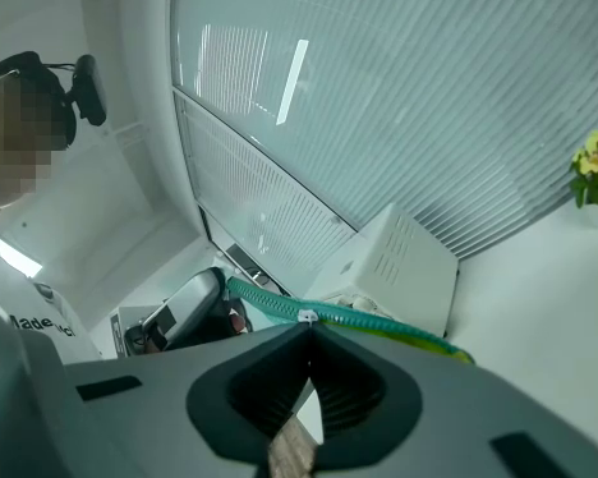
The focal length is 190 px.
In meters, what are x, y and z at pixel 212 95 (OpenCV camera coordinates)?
(-0.376, -0.609, 0.668)

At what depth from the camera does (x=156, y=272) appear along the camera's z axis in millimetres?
2214

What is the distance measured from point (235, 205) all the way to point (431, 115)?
1096 millimetres

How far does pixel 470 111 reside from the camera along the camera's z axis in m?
0.27

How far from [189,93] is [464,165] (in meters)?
1.15

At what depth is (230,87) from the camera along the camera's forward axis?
0.59 meters

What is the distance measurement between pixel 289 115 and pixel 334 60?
222mm

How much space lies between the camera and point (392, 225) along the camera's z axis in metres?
0.42

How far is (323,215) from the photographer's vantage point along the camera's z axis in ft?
2.47

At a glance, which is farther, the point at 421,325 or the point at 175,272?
the point at 175,272

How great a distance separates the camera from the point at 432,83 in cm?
28.0

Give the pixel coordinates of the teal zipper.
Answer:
(378, 323)

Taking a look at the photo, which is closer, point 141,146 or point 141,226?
point 141,146

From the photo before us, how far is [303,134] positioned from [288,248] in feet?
2.20

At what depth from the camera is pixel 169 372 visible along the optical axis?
5.3 centimetres

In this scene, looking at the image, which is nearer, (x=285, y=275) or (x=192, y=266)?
(x=285, y=275)

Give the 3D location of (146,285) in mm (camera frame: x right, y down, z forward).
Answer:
(-1992, 623, 2138)

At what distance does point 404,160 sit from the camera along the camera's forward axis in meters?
0.43
